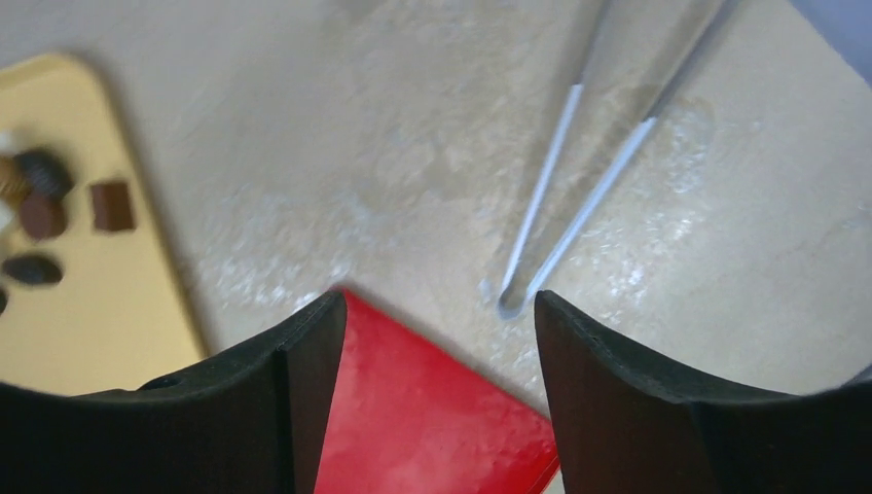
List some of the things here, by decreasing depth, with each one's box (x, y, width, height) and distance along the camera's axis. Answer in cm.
yellow tray: [0, 55, 204, 340]; 32.7 cm
red book: [316, 292, 242, 202]; 31.5 cm
dark oval chocolate: [2, 254, 61, 31]; 31.4 cm
dark oval chocolate: [19, 191, 48, 50]; 30.3 cm
brown chocolate cube: [89, 180, 47, 53]; 29.8 cm
dark oval chocolate: [14, 148, 59, 53]; 29.4 cm

